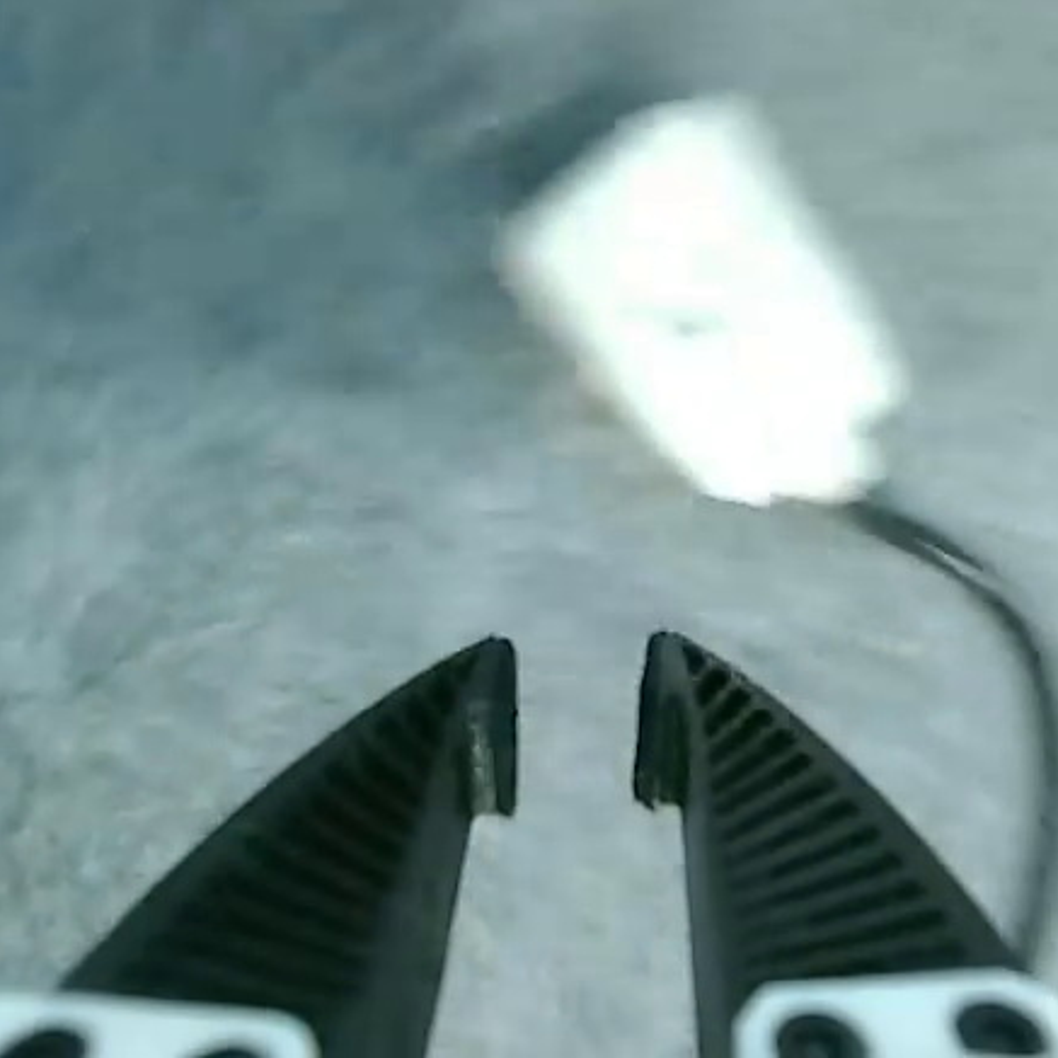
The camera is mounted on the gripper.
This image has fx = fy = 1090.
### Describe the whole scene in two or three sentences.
Two dark, ribbed gripper fingers reach up from the bottom of the view over a mottled grey surface. Beyond their tips is a bright white, roughly rectangular object, blurred and overexposed. A dark cable curves down the right side from near the white object.

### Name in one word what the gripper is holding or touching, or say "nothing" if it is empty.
Nothing

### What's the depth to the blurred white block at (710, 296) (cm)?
approx. 16.3 centimeters

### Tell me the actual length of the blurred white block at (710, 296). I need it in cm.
approx. 6.7 centimeters

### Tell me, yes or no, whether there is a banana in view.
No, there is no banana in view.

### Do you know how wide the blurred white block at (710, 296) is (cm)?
approx. 4.1 centimeters

